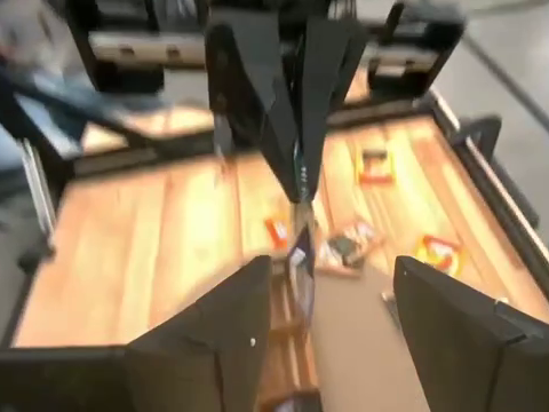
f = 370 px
[INFO] the spot at pixel [515, 70]-the spot at pixel [517, 380] closer to camera: spot at pixel [517, 380]
[INFO] the spot at pixel [208, 263] range from camera (cm): 57.0
[INFO] distance from the spot at pixel [424, 307] to the spot at pixel [334, 155] (cm): 61.0
[INFO] nearest to cam (the spot at pixel [204, 290]|the spot at pixel [424, 307]): spot at pixel [424, 307]
[INFO] depth at the spot at pixel [334, 155] (cm): 67.8
[INFO] the spot at pixel [108, 140] distance from viewpoint (cm): 79.1
